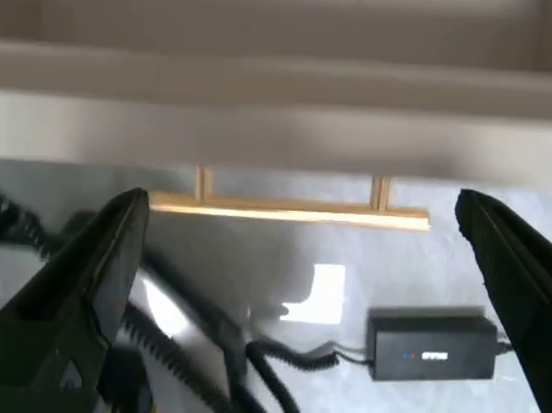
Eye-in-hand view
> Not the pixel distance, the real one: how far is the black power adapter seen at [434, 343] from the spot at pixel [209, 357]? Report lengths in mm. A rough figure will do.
Roughly 431 mm
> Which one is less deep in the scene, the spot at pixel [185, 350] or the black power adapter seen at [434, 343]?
The spot at pixel [185, 350]
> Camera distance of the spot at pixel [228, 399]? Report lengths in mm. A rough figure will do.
Roughly 479 mm
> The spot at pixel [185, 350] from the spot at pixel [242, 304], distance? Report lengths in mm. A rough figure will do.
Roughly 269 mm
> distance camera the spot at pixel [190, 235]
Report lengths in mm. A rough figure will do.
Roughly 694 mm
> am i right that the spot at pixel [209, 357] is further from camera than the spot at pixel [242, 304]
Nope
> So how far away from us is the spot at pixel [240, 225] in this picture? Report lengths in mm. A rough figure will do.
Roughly 687 mm
